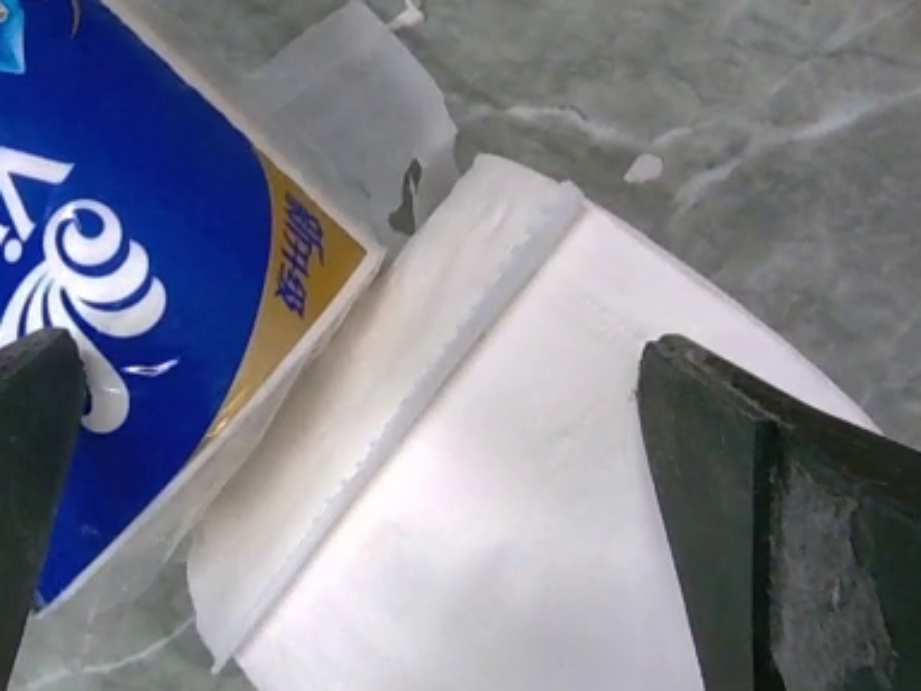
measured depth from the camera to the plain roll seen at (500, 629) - 6in
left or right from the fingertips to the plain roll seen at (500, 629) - right
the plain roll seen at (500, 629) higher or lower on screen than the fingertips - lower
